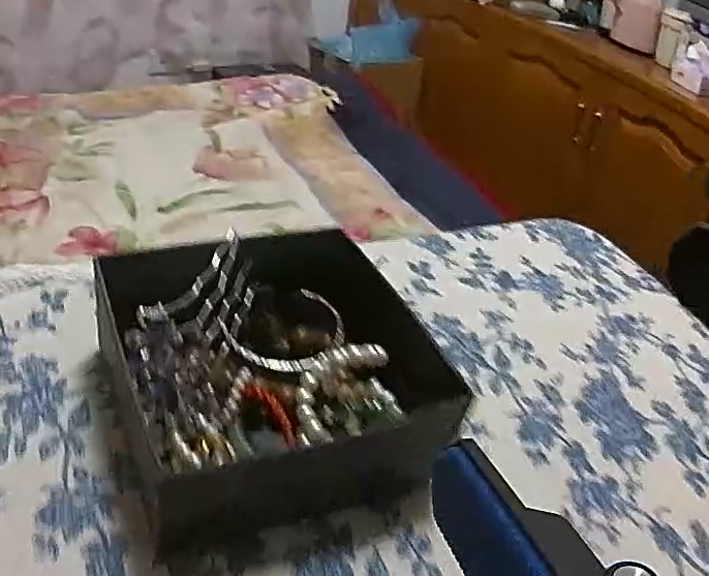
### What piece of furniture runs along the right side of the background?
A brown wooden cabinet

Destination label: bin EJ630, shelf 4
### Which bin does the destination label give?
Bin EJ630

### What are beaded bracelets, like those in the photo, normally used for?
They are worn around the wrist as decoration.

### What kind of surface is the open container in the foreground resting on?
It is resting on white fabric with a blue floral pattern.

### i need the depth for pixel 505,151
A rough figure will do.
1741 millimetres

